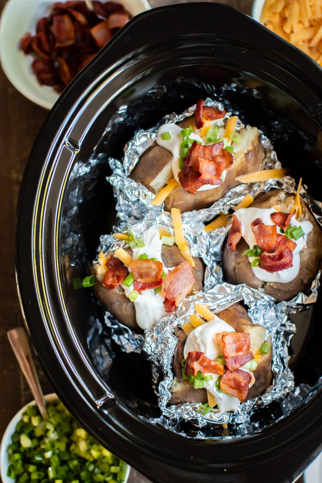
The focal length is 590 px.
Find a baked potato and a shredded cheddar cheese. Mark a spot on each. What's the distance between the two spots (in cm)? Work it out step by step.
Baked potato: pixel (165, 160), depth ≈ 47.9 cm
Shredded cheddar cheese: pixel (181, 236), depth ≈ 47.4 cm
Gap in the image plane ≈ 6.3 cm
Depth gap = 47.9 - 47.4 = 0.5 cm
Total distance = √(gap in the image plane² + depth gap²) = √(6.3² + 0.5²) = 6.3 cm
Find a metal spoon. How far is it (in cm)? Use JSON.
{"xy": [27, 365], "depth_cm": 54.5}
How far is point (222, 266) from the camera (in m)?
0.503
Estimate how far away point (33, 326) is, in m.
0.417
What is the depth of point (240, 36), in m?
0.435
